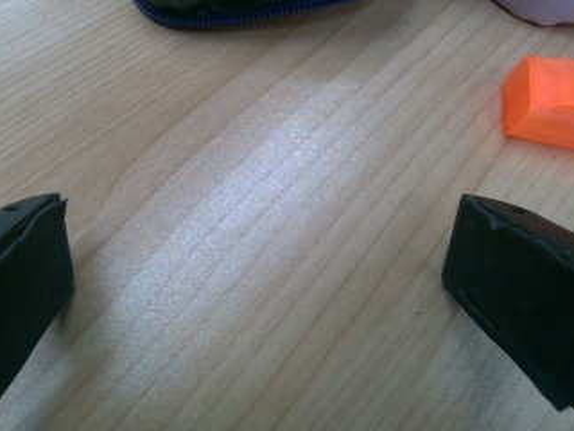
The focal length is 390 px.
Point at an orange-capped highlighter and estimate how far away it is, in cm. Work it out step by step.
Position in the image: (556, 88)
Edges: (556, 143), (562, 59)
Span in pixels = √((562 - 556)² + (143 - 59)²) = 84 px
Real span ≈ 2.3 cm
Depth = focal length × real span / span in pixels = 390 × 2.3 / 84 = 10.7 cm
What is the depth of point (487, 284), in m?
0.077
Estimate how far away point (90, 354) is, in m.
0.090
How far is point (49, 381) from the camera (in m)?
0.088
